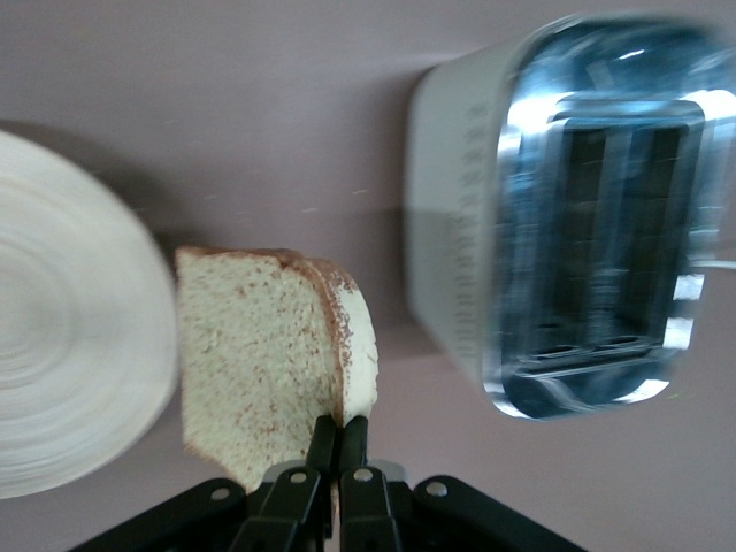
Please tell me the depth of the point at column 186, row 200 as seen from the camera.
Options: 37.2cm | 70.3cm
37.2cm
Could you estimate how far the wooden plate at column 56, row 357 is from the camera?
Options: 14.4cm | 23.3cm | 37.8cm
37.8cm
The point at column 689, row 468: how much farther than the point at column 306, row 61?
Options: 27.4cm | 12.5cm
27.4cm
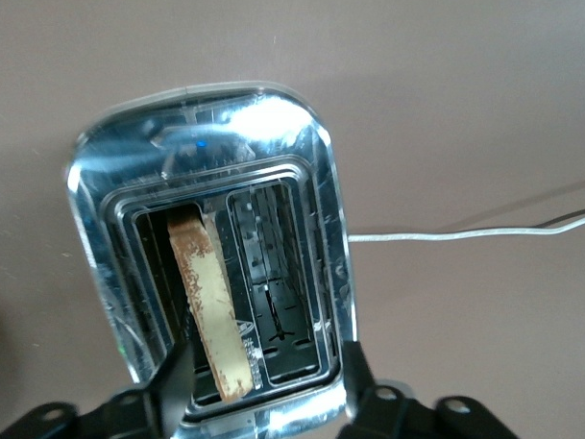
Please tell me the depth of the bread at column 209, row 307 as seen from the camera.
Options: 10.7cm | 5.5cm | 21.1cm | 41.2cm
21.1cm
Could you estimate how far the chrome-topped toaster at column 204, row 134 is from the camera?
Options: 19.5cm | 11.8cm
19.5cm
